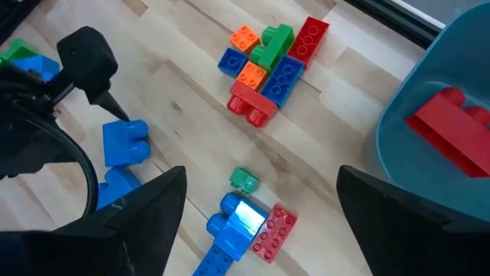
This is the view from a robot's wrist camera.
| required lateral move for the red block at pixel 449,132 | right |
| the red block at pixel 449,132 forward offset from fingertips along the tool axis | 6.1 in |
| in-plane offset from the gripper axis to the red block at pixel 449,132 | right 8.3 in; down 1.4 in |
